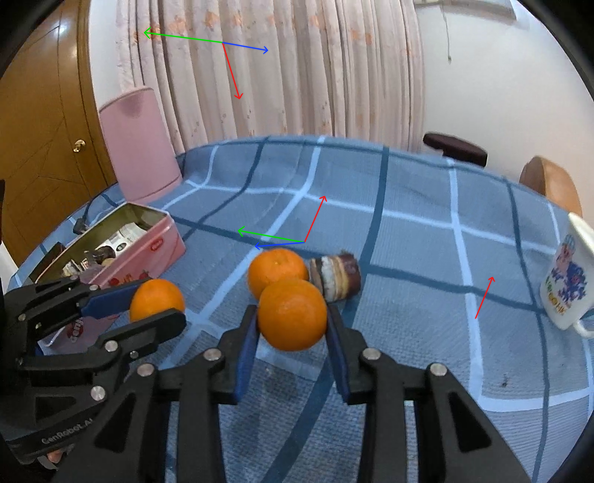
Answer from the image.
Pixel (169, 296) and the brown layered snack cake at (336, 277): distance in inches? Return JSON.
{"answer_in": 4.3}
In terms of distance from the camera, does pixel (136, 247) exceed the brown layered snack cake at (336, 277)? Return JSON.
{"answer": true}
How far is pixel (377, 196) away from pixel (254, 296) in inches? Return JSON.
{"answer_in": 8.2}
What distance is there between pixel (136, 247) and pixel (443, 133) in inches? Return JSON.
{"answer_in": 104.1}
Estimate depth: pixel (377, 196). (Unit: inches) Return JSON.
{"answer_in": 11.0}
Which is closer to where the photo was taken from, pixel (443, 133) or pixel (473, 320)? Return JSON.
{"answer": "pixel (473, 320)"}
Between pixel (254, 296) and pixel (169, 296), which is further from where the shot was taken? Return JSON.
{"answer": "pixel (254, 296)"}
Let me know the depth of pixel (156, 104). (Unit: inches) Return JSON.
{"answer_in": 12.3}
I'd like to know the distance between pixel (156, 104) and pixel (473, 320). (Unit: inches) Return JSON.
{"answer_in": 22.0}
